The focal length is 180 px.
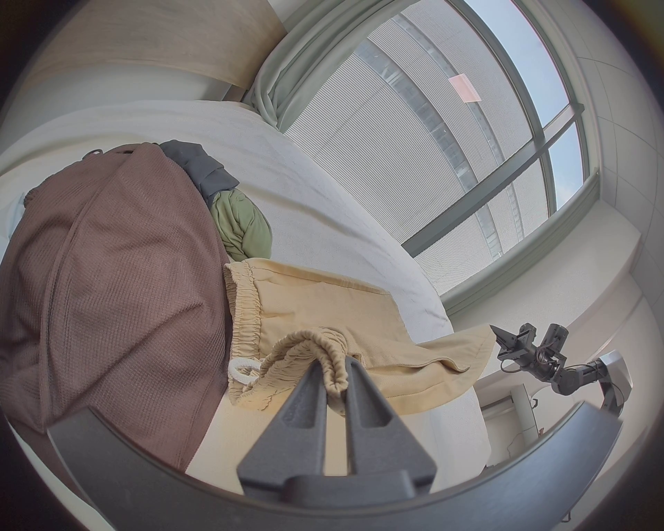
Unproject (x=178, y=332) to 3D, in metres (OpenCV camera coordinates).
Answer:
(-0.130, 0.057, 0.117)

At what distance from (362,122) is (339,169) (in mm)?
346

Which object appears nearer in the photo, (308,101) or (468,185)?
(308,101)

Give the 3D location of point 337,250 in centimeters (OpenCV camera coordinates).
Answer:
(1.3, -4.2, 47.4)

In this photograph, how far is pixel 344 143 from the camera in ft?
3.338

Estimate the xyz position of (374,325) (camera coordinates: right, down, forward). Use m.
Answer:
(0.095, 0.136, 0.390)

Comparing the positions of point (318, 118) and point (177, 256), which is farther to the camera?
point (318, 118)

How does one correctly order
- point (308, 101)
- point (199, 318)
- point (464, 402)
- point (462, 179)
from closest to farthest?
point (199, 318) → point (464, 402) → point (308, 101) → point (462, 179)

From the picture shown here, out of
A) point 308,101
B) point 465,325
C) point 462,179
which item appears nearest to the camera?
point 308,101

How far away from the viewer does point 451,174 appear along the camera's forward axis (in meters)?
1.114

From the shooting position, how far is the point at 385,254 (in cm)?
81.5

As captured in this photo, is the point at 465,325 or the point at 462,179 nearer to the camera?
the point at 462,179

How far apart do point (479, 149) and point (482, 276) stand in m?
1.157

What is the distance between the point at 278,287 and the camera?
0.239 meters

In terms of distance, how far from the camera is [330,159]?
108.4cm

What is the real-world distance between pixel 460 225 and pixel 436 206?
26.2cm

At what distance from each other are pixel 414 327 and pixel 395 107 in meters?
1.237

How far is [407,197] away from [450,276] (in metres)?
0.953

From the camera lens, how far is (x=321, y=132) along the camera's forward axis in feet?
3.170

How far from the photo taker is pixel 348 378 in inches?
2.68

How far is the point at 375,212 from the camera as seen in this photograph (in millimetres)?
1336

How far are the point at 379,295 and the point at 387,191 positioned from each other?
1.024 metres

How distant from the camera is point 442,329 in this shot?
859 millimetres
